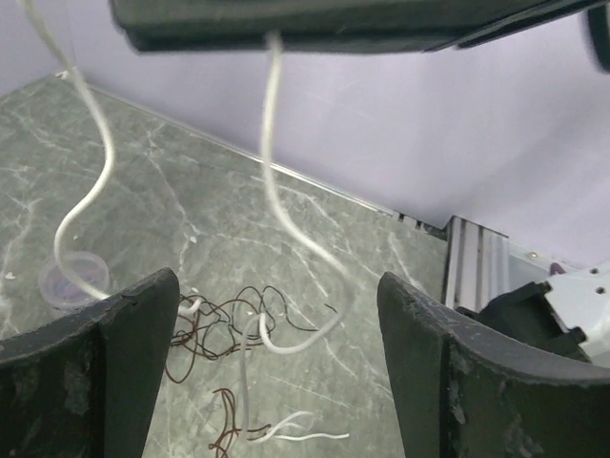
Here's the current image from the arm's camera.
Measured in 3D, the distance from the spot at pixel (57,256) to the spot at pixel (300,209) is 0.318m.
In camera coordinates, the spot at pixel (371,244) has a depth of 0.583m.
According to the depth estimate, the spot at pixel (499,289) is 0.580m from the camera.
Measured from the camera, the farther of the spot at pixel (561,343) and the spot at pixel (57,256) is the spot at pixel (57,256).
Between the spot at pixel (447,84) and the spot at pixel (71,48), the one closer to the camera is the spot at pixel (447,84).
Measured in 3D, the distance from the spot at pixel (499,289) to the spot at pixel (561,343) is 0.257m.
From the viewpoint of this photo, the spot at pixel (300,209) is 0.597m away.
